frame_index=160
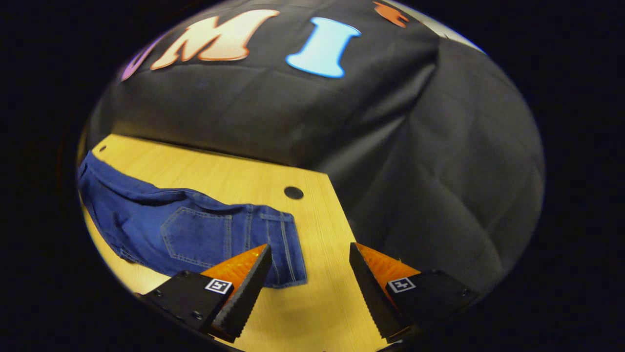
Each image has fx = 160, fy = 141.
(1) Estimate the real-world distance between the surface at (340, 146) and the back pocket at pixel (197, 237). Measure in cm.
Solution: about 50.9cm
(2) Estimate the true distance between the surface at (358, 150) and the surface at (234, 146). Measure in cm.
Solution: about 43.6cm
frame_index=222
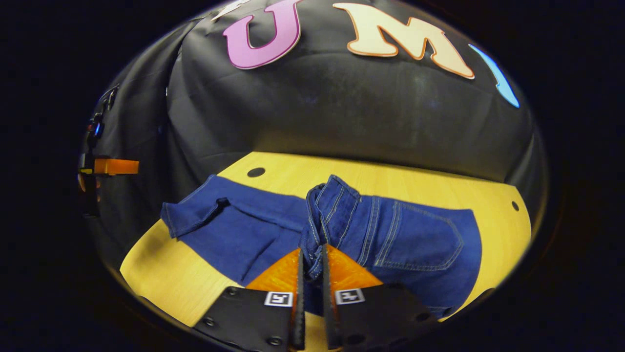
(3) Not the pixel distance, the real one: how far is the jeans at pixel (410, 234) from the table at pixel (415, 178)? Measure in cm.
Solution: about 22.3cm
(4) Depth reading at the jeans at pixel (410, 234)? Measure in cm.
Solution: about 16.9cm
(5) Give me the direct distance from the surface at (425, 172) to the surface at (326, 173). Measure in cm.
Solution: about 27.8cm
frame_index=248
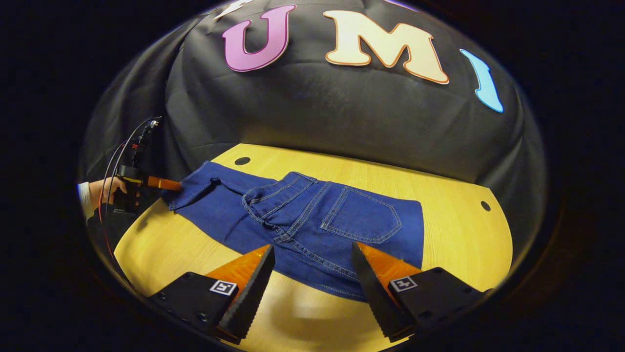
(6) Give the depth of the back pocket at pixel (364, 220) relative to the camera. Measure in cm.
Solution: about 23.8cm
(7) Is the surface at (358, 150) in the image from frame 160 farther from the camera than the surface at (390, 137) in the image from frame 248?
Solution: yes
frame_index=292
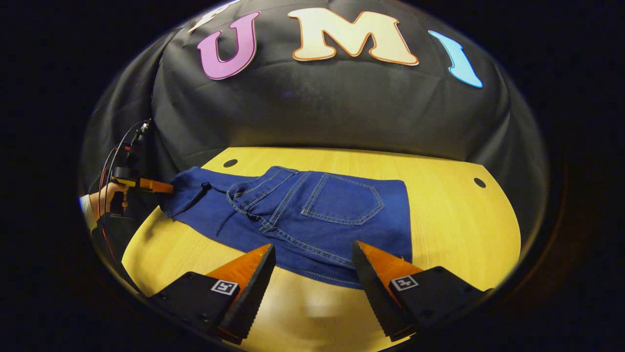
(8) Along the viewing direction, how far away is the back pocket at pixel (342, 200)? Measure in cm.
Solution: about 25.7cm
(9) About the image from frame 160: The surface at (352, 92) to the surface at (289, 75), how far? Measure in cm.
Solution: about 19.5cm
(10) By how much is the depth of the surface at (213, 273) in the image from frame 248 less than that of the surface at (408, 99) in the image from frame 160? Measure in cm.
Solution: 38.2cm
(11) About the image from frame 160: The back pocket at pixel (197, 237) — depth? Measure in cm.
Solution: about 17.8cm
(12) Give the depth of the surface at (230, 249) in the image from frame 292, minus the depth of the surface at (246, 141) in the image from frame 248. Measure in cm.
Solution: -35.9cm
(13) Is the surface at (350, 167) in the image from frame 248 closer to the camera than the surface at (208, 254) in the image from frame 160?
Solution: no
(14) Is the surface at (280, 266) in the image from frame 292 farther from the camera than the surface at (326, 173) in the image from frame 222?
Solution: no
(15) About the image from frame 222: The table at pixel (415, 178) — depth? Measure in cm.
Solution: about 33.2cm
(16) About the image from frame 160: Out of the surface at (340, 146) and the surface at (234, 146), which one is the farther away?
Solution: the surface at (340, 146)
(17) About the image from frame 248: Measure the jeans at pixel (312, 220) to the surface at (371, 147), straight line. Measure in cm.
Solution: about 32.8cm
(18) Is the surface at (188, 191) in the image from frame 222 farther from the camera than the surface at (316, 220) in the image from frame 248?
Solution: yes
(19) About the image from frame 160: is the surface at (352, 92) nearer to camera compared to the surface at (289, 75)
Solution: no
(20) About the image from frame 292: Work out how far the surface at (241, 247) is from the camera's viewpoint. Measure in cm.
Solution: about 21.9cm
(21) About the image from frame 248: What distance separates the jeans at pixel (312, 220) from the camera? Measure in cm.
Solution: about 23.4cm
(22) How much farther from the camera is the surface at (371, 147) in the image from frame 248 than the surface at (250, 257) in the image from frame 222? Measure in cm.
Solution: 26.1cm
